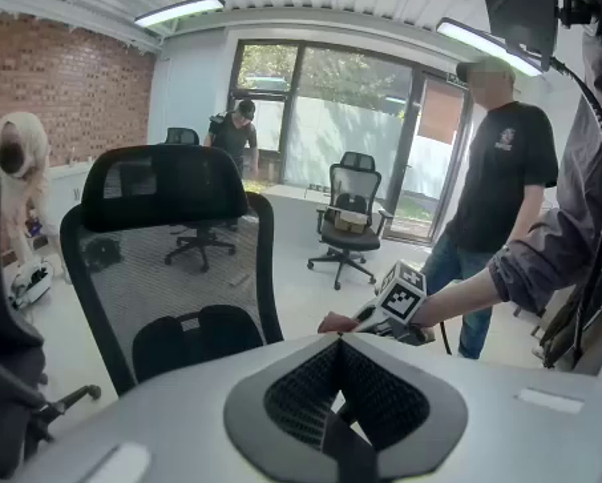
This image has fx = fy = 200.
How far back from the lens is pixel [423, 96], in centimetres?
205.5 centimetres

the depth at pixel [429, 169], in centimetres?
242.0 centimetres

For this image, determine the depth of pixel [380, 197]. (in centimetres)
275.0 centimetres

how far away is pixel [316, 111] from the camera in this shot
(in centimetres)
249.4 centimetres

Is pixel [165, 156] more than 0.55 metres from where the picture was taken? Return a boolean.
False

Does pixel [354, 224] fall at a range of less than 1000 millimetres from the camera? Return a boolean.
False

